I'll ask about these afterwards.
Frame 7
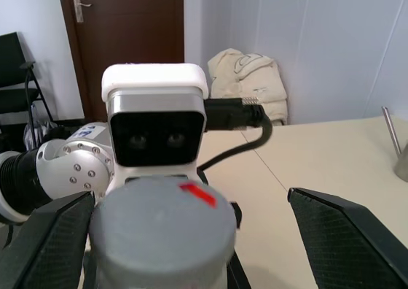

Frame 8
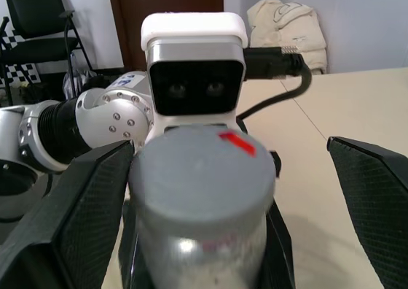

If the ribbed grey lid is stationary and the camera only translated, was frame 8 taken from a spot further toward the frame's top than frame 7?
no

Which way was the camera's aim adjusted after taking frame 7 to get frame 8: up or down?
down

